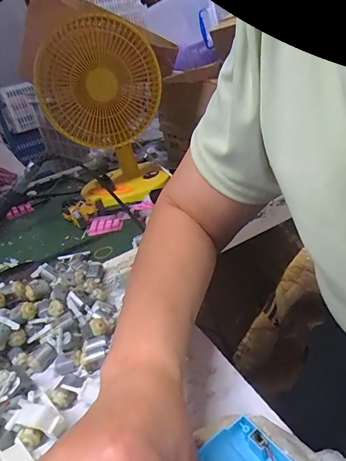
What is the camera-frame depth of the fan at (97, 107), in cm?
67.0
